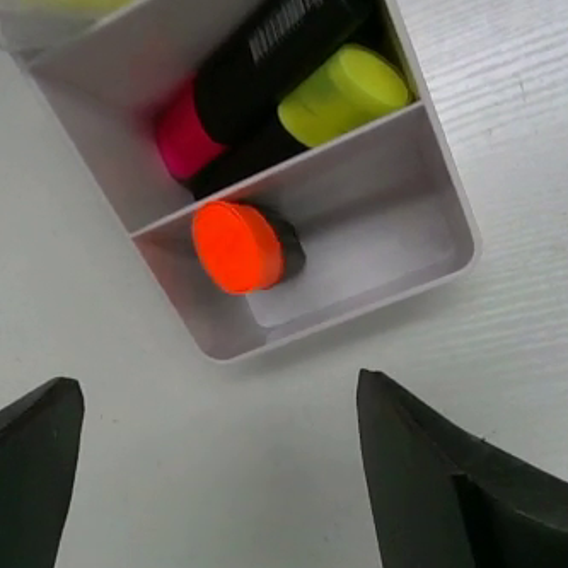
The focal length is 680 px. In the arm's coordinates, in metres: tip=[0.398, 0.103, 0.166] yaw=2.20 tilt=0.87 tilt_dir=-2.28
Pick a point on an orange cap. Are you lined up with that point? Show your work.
Orange cap: at (236, 244)
Going straight down, the gripper lands at: (320, 336)
Error right in the picture ≈ -0.011 m
Error up in the picture ≈ 0.034 m
Picture right, in the arm's axes = (cos(yaw), sin(yaw)) = (cos(2.20), sin(2.20)) = (-0.589, 0.808)
Picture up, in the arm's axes = (-sin(yaw), cos(yaw)) = (-0.808, -0.589)
Move = error right × picture right + error up × picture up = -0.011 × (-0.589, 0.808) + 0.034 × (-0.808, -0.589) = (-0.021, -0.029) m
Goal = tip + move = (0.398, 0.103) + (-0.021, -0.029) = (0.377, 0.074) m
Length of the move = √((-0.021)² + (-0.029)²) = 0.036 m
Lined up (within 0.02 m)? 0.036 ≥ 0.02, so no
